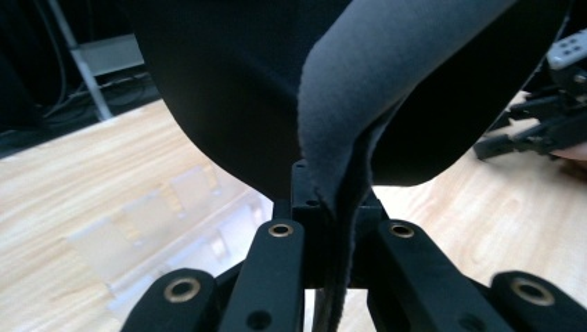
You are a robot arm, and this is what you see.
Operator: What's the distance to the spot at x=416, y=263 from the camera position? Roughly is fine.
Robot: approx. 6 cm
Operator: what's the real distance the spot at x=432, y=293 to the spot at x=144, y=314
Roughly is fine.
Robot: approx. 5 cm
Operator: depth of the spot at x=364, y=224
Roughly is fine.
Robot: approx. 8 cm
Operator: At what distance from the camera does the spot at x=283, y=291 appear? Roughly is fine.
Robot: approx. 5 cm
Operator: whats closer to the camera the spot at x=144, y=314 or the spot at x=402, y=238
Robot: the spot at x=144, y=314
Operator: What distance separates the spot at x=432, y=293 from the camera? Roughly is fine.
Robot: approx. 5 cm
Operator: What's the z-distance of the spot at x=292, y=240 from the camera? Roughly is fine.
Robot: approx. 7 cm
